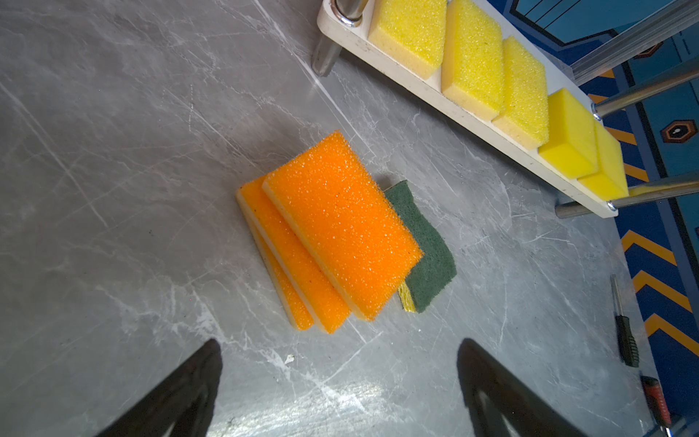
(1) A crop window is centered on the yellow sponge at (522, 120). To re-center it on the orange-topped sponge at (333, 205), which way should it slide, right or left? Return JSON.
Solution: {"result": "left"}
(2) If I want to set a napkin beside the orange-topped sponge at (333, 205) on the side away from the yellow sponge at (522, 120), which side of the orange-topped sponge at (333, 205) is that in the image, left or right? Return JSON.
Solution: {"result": "left"}
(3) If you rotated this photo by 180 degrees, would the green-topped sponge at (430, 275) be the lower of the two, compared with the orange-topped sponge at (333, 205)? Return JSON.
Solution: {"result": "no"}
